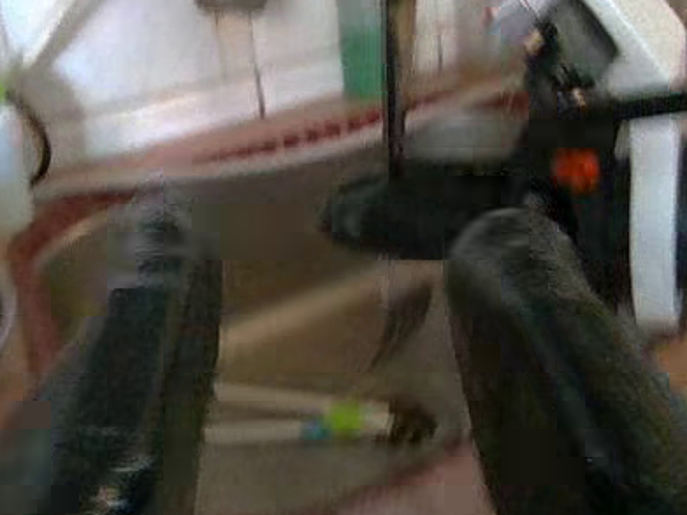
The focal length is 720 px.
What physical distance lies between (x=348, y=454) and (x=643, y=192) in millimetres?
319

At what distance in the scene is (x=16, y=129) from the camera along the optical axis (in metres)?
0.426

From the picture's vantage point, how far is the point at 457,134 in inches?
23.48

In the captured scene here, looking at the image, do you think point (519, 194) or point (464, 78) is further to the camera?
point (464, 78)

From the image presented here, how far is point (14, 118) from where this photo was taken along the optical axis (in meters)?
0.423

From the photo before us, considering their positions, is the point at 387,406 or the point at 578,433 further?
the point at 387,406

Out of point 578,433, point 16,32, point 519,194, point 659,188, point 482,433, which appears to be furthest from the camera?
point 16,32

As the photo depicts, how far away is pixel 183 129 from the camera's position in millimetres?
581

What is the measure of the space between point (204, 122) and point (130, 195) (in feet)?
0.401

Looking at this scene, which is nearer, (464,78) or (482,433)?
(482,433)

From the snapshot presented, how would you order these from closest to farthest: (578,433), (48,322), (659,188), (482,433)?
(578,433) → (482,433) → (659,188) → (48,322)

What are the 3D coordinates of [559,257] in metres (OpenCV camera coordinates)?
(0.025, 0.000, 0.087)

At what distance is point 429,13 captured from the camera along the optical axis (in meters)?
0.667

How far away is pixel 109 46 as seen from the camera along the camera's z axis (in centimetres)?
52.7

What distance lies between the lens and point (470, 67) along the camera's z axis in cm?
64.4

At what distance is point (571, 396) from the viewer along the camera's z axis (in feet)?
0.220

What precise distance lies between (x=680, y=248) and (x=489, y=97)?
1.362 ft

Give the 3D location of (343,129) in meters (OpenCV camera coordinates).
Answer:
(-0.001, -0.103, 0.567)

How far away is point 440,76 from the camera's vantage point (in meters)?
0.654

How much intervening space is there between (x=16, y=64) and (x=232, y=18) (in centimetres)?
17.6

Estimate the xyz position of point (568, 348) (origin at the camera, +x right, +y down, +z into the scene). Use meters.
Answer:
(0.021, 0.009, 0.071)

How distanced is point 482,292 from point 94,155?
51.7cm

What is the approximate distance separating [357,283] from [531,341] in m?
0.539
